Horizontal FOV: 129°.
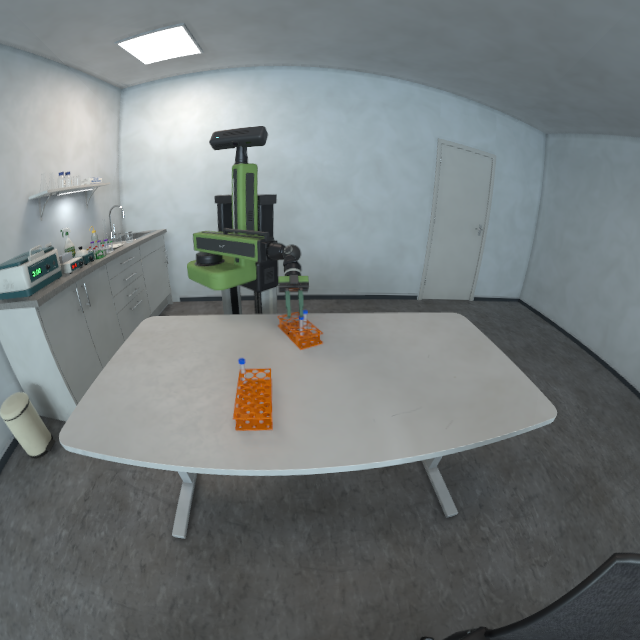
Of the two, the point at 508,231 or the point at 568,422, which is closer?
the point at 568,422

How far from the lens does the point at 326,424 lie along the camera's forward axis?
70.3cm

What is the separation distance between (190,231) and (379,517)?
3099 mm

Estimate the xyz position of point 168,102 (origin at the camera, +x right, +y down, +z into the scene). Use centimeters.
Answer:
(-162.7, -233.6, 210.3)

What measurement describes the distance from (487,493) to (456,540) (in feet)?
1.149

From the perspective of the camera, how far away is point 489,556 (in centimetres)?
81.5

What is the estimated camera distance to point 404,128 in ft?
8.334

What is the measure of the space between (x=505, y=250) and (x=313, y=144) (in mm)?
2923

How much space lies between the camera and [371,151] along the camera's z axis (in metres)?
2.647

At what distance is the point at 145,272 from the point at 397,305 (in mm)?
2807

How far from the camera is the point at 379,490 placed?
4.037ft

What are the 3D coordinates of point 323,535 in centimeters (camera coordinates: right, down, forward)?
(1.6, 95.8, 100.9)

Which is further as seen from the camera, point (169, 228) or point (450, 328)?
point (169, 228)

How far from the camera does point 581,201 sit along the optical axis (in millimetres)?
2276

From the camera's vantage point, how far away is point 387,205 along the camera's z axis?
9.660ft

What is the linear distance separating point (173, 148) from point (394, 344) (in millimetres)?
2975

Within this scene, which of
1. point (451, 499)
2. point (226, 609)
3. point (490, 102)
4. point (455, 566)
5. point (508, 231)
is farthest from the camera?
point (508, 231)

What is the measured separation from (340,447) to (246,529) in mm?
829

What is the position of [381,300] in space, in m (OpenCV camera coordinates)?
(0.758, -0.240, 3.436)

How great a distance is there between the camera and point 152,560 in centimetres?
76.2

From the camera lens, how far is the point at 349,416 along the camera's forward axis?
0.732 metres

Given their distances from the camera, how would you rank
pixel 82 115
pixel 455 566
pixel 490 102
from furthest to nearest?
pixel 490 102 > pixel 82 115 > pixel 455 566

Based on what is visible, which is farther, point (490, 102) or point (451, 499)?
point (490, 102)
